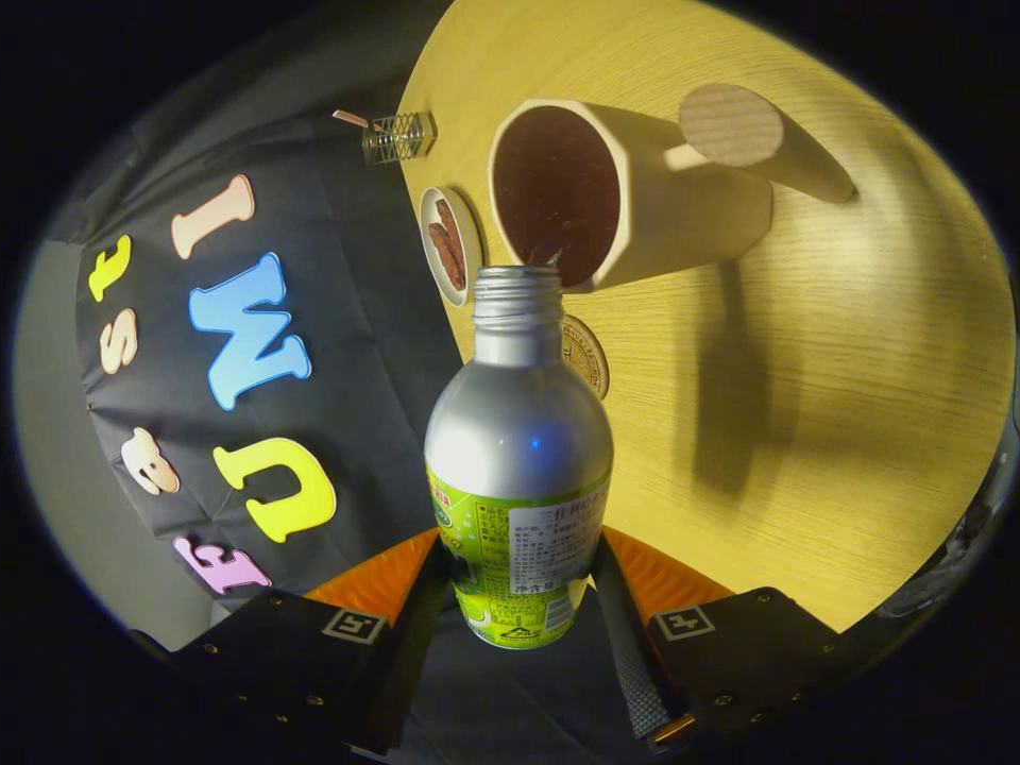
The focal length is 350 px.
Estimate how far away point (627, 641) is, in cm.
6.7
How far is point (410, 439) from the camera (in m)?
0.764
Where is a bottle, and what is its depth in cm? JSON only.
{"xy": [517, 431], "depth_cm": 8.8}
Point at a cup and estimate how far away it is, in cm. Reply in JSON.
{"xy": [635, 219], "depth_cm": 8.6}
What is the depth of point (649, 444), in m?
0.271
